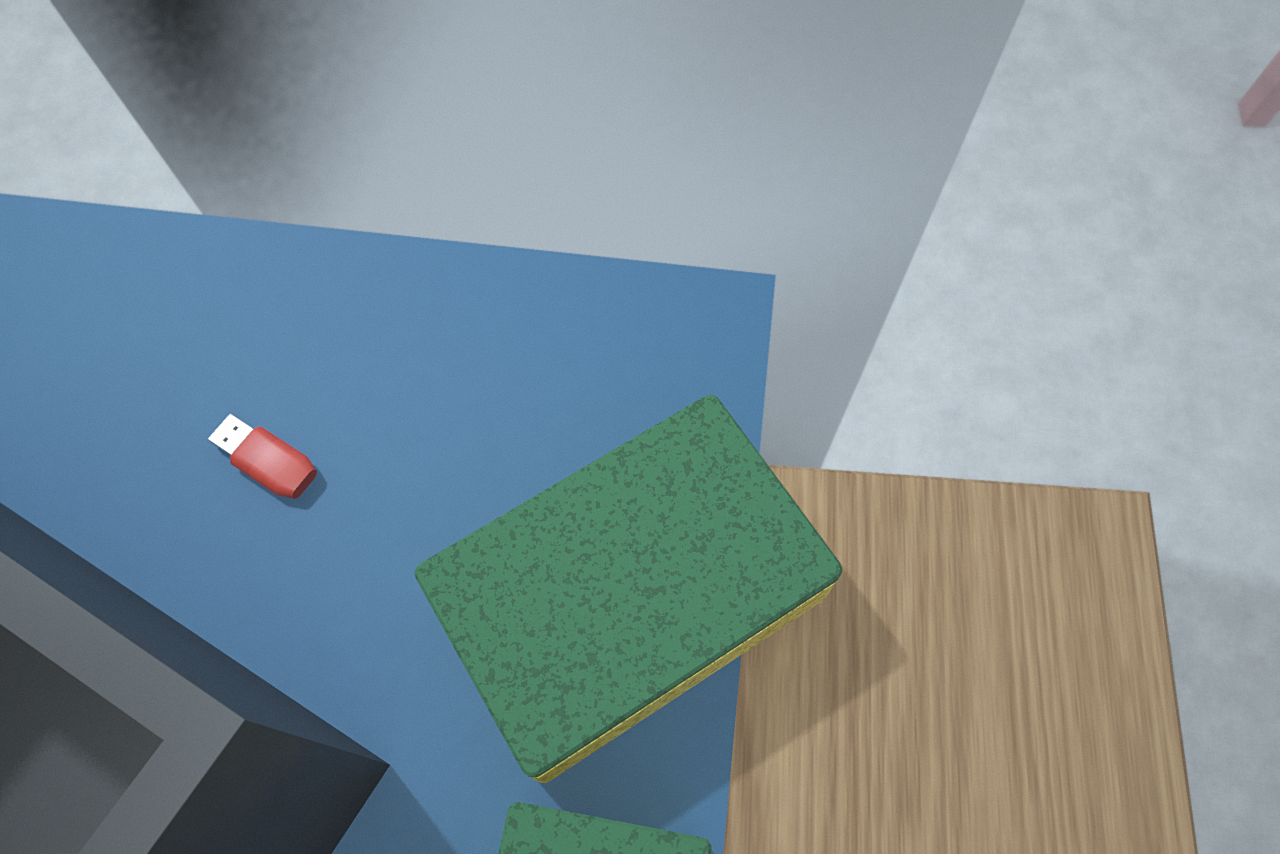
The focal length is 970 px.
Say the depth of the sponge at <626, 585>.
approx. 0.298 meters
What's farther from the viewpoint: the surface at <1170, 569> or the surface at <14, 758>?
the surface at <1170, 569>
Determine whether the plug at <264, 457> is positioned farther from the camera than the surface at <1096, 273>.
no
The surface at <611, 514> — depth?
approx. 0.308 meters
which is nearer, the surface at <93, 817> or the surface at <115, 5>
the surface at <93, 817>
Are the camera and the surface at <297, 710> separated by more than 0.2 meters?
yes
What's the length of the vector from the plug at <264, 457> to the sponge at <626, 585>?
approx. 0.142 meters
